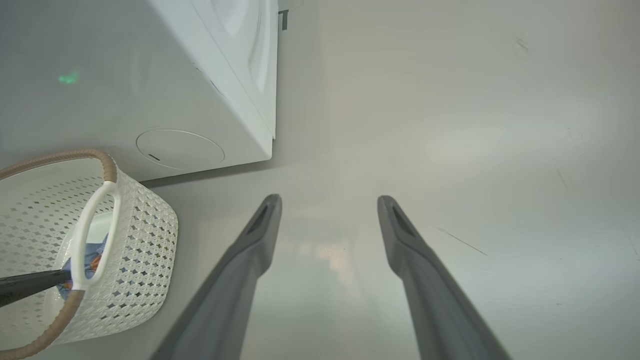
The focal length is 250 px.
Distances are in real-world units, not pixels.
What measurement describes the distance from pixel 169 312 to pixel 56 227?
0.956 ft

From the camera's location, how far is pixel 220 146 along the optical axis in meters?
0.357

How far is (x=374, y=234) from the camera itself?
352 millimetres

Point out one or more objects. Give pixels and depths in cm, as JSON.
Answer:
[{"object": "basket", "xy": [145, 235], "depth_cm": 32.1}, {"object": "washing machine", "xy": [225, 100], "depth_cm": 28.0}, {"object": "floor", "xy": [450, 125], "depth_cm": 40.2}]

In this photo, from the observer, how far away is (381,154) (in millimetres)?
405

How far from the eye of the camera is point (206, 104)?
0.281m

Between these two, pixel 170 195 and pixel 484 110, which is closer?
pixel 484 110

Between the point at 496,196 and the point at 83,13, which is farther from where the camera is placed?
the point at 496,196

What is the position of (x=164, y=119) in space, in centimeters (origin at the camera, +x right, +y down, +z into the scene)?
(-18.7, -9.9, 29.5)

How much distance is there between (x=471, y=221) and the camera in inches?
13.17

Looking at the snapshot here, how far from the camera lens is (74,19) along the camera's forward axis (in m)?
0.182

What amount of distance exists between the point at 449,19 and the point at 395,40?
0.128 m

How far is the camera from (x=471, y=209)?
1.116ft

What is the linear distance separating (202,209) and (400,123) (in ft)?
1.232

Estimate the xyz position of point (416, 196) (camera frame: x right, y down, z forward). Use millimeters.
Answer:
(147, -5, 364)

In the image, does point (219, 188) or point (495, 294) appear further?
point (219, 188)

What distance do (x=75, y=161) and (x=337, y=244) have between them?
0.378 meters

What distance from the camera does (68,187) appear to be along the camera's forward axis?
0.373 meters
